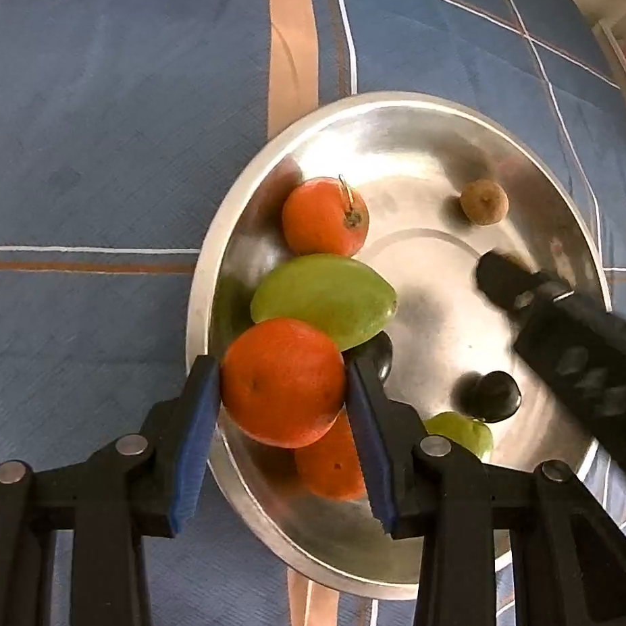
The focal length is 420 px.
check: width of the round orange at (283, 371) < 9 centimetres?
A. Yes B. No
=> A
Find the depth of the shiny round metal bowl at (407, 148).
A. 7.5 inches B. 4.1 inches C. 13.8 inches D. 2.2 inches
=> A
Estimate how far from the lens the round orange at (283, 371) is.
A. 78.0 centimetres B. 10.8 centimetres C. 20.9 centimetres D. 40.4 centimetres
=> B
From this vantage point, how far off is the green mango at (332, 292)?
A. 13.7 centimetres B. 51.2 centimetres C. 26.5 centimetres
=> A
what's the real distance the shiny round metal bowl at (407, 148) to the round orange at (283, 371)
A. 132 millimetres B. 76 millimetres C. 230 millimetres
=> A
